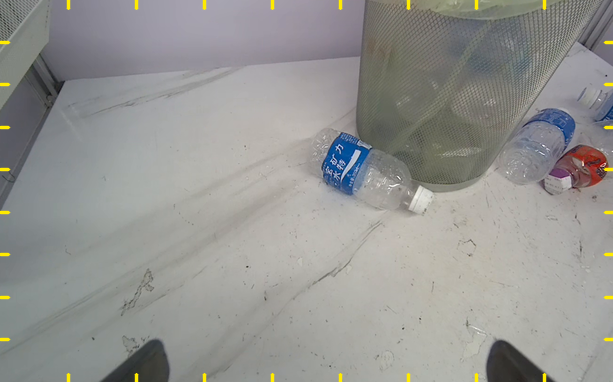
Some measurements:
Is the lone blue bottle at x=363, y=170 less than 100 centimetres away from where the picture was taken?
Yes
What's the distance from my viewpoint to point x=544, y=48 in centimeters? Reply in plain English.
About 26.7 centimetres.
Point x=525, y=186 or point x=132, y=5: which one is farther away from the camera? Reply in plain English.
It's point x=132, y=5.
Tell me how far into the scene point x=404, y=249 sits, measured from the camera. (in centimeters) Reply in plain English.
Roughly 37.6 centimetres from the viewpoint.
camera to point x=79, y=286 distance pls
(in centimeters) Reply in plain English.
The camera is 35.7 centimetres from point x=79, y=286.
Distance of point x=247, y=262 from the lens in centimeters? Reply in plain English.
It's roughly 37.0 centimetres from the lens.
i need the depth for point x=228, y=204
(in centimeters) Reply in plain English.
42.0 centimetres, roughly.
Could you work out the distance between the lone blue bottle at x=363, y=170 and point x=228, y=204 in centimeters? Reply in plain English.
About 17.9 centimetres, straight-line.
